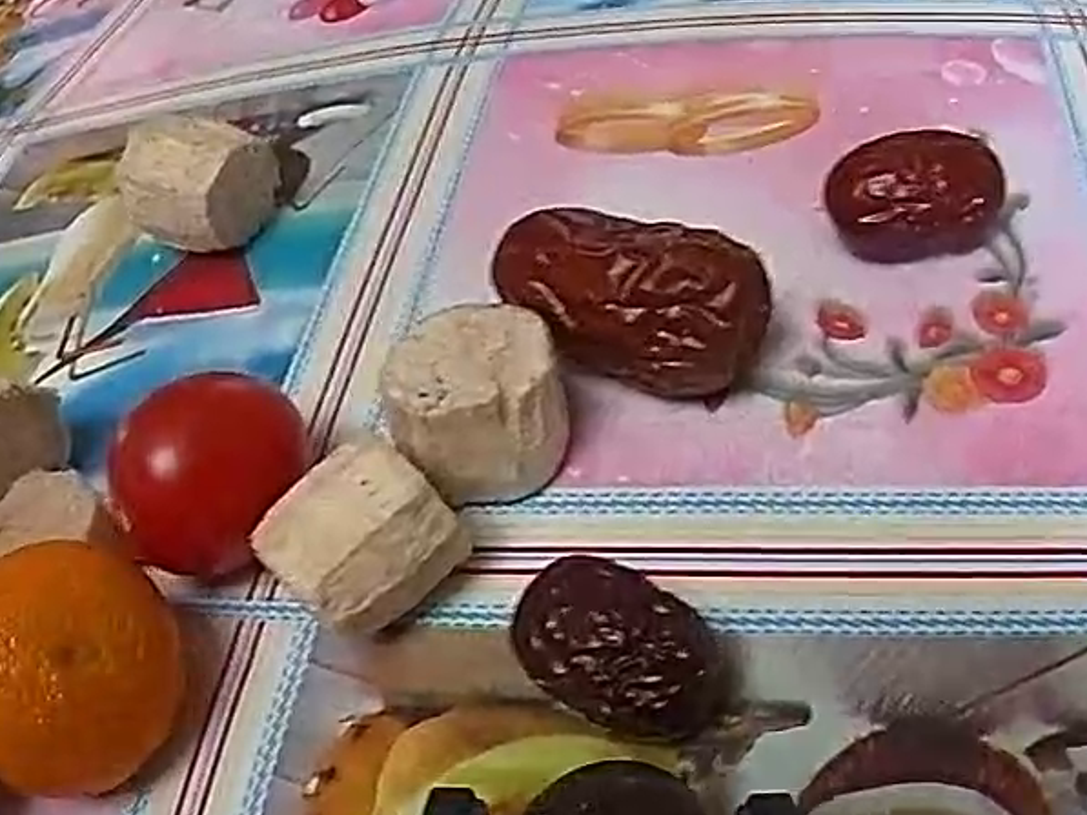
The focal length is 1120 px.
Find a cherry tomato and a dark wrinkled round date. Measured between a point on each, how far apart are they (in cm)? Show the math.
Cherry tomato: pixel (206, 453), depth ≈ 15.2 cm
Dark wrinkled round date: pixel (619, 652), depth ≈ 13.3 cm
Difference in the image plane ≈ 6.3 cm
Depth difference = 15.2 − 13.3 = 1.9 cm
Distance = √(difference in the image plane² + depth difference²) = √(6.3² + 1.9²) = 6.6 cm
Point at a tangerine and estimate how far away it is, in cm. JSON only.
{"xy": [53, 643], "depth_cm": 13.3}
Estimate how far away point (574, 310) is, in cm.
16.5
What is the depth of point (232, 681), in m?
0.157
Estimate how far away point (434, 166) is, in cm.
22.5
